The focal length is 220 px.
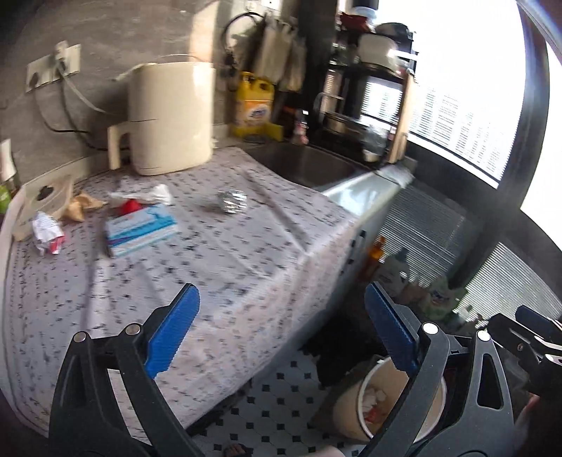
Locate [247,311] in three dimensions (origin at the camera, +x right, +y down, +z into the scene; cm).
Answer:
(-3.8, 9.8, 23.1)

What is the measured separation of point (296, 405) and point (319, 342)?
0.387m

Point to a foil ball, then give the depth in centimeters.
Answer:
[232, 202], 34.0 centimeters

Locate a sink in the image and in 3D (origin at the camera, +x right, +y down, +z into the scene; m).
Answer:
(306, 165), at (0.092, -0.216, 0.762)

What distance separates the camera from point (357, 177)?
0.552 m

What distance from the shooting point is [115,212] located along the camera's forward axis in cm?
30.9

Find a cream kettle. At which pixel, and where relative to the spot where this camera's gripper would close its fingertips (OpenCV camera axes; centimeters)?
[169, 120], offset (-23.1, -25.3, 23.7)

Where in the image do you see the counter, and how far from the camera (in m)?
[218, 267], 0.256 m

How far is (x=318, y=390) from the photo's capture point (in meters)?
0.841

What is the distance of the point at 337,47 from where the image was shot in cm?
60.8

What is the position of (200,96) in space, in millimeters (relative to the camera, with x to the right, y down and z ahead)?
(-175, -279, 386)

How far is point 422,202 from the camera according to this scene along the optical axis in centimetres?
76.8

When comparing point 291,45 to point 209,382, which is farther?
point 291,45

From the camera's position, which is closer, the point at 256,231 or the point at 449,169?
the point at 256,231

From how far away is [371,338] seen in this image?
1.047 metres

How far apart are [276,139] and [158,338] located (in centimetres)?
76.7

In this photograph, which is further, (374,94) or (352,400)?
(374,94)

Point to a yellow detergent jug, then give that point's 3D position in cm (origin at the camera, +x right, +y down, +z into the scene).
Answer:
(255, 105), at (-9.1, -42.4, 68.4)

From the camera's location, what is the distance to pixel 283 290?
0.908 ft

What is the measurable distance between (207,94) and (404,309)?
0.511 meters

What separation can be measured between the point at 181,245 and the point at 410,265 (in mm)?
985

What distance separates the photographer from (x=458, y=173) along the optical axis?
24.34 inches

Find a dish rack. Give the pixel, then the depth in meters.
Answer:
(369, 98), 0.800 meters
